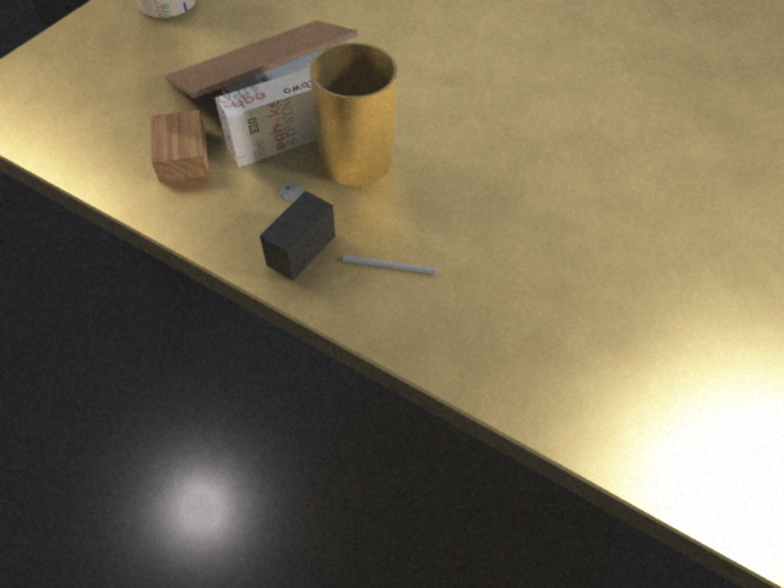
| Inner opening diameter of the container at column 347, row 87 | 6.6 centimetres |
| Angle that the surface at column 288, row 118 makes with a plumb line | 0 deg |
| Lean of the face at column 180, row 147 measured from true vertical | 90 deg |
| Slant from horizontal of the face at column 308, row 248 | 90 deg |
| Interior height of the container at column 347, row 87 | 9.9 centimetres |
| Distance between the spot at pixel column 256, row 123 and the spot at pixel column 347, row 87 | 8.7 centimetres |
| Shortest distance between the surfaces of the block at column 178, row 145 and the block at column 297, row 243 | 10.9 centimetres |
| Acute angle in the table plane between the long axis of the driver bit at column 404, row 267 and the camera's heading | 83 deg |
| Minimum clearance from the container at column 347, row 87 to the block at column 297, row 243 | 5.0 centimetres |
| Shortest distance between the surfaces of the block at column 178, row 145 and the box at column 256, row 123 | 1.9 centimetres |
